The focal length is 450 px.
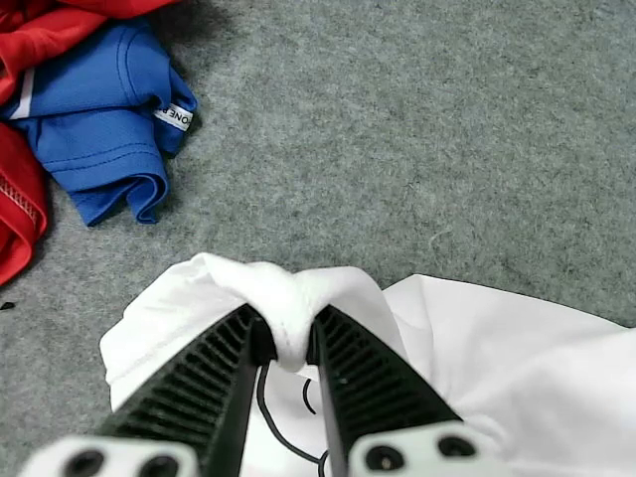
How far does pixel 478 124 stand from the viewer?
270 millimetres

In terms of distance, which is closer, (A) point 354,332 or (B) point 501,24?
(A) point 354,332

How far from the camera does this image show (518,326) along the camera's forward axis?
223 mm

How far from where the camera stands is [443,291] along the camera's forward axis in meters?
0.236

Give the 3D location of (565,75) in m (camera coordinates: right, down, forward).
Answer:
(0.162, -0.097, 0.280)

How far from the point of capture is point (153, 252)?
0.830 feet

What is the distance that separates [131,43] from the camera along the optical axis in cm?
25.8

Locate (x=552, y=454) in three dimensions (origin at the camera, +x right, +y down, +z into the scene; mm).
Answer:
(112, 100, 204)

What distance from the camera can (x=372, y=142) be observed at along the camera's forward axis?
270mm

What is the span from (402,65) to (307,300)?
21.0 centimetres

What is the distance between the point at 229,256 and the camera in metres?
0.254

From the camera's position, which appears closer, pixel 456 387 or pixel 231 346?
pixel 231 346

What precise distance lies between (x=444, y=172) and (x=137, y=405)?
0.219m

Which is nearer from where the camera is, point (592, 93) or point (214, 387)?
point (214, 387)

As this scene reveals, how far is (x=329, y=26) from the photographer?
294mm

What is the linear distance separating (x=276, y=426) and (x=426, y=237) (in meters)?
0.126

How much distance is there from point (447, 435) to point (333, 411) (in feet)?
0.072

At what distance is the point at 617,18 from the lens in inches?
11.50

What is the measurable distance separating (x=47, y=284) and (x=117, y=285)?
4.0 centimetres

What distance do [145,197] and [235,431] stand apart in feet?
0.605

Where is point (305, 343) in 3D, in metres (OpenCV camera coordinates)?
(0.000, 0.030, 0.121)
